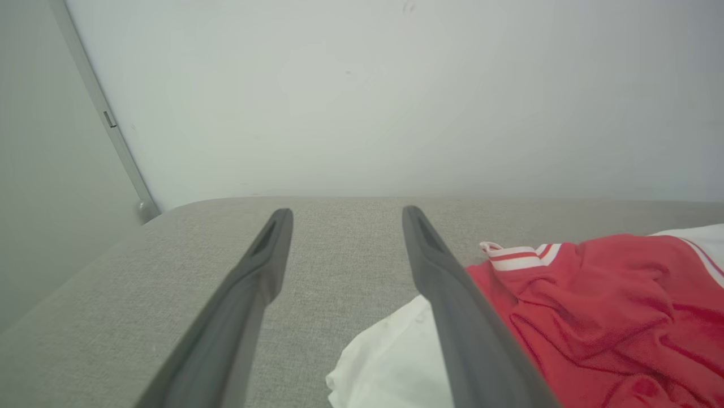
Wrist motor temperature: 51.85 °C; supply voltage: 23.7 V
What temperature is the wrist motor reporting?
51.85 °C

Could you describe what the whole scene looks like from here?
Two dark grey gripper fingers reach toward a grey fabric surface that looks like a seat or cushion. A crumpled red and white piece of cloth lies on the right side, and a plain pale surface rises behind everything.

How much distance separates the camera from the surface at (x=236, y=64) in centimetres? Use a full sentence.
The surface at (x=236, y=64) has a depth from the camera of 53.0 centimeters.

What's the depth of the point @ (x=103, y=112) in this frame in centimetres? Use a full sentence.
The point @ (x=103, y=112) sits 59.3 centimeters from the camera.

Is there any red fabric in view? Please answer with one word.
Yes

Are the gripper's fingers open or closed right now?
They're open.

